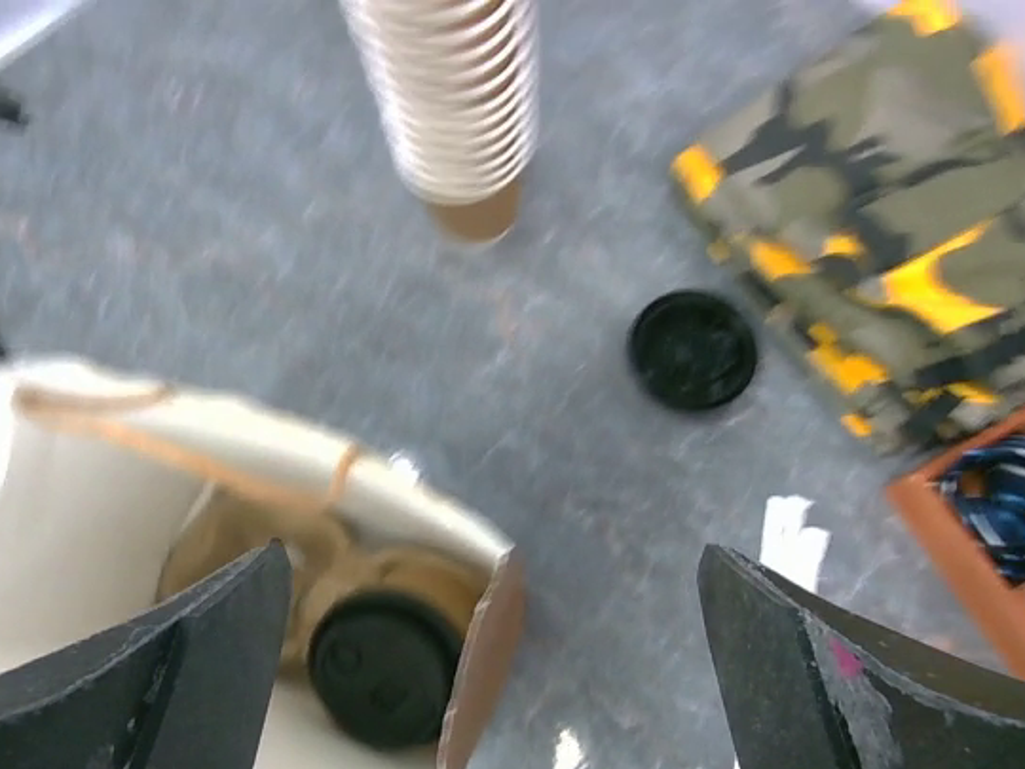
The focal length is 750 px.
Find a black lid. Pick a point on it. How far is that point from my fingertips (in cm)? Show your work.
Where the fingertips would meet: at (493, 561), depth: about 14.9 cm
Black lid: at (382, 665), depth: about 37.3 cm
Forward = object depth - fingertip depth = 37.3 - 14.9 = 22.4 cm
Right of the fingertips: about -5.9 cm
Down from the fingertips: about 8.4 cm
Straight-line distance = sqrt(forward^2 + right^2 + down^2) = sqrt(22.4^2 + (-5.9)^2 + 8.4^2) = 24.6 cm
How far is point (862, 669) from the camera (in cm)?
8.5
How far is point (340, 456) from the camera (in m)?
0.267
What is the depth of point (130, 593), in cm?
41.6
